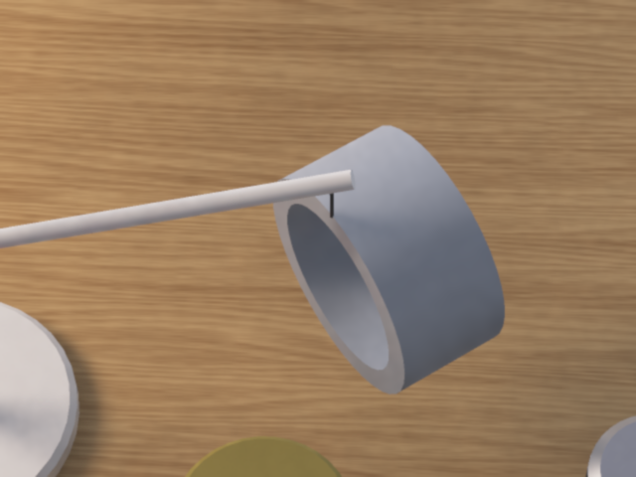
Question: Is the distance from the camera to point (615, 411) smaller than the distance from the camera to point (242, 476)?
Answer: no

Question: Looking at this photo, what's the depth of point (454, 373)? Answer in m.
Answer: 0.898 m

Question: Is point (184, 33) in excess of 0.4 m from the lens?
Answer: yes

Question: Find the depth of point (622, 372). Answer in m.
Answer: 0.897 m

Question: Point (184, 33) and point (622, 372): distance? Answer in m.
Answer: 0.288 m

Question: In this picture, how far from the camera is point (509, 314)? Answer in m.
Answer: 0.914 m

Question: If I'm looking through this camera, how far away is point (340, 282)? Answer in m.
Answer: 0.831 m

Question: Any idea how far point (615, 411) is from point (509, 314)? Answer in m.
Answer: 0.069 m

